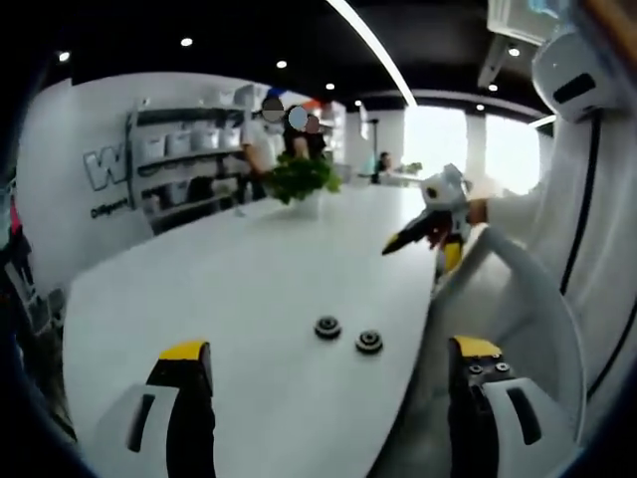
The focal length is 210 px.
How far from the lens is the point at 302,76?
3.123m

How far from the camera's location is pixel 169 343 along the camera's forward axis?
11.10 inches

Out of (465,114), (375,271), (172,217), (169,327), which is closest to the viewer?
(169,327)

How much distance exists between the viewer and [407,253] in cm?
60.0

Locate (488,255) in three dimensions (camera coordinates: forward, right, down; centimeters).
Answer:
(27.9, 27.5, 1.8)

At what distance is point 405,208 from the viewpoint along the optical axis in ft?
3.663

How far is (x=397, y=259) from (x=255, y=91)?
2.794m

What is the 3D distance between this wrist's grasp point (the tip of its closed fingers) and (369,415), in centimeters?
17.6

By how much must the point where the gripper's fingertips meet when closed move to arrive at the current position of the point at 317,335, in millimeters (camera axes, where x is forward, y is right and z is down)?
(214, -17, 92)

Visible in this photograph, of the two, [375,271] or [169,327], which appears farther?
[375,271]

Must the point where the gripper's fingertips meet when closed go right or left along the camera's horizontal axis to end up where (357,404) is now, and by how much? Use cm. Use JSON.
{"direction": "right", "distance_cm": 3.8}

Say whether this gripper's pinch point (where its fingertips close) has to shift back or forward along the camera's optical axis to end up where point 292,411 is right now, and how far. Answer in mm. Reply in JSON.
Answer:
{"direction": "forward", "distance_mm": 85}

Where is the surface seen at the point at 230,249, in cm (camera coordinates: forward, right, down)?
(67.2, -32.3, 1.6)

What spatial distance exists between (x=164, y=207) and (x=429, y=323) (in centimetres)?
249.0

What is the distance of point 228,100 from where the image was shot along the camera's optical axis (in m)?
1.893

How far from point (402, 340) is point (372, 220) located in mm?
668

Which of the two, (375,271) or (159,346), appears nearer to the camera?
(159,346)

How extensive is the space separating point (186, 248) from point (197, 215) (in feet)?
5.940

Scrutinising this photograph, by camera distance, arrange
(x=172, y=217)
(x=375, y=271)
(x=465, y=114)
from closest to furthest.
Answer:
(x=375, y=271) < (x=172, y=217) < (x=465, y=114)

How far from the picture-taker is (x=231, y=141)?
82.88 inches

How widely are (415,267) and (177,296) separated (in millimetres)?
615

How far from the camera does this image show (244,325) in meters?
0.349

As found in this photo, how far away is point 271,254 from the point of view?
631 millimetres

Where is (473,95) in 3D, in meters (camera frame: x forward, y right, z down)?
(2.681, 3.021, -3.051)

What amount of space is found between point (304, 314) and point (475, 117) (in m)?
5.550

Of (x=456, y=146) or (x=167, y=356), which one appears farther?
(x=456, y=146)

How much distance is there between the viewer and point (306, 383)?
0.796 ft
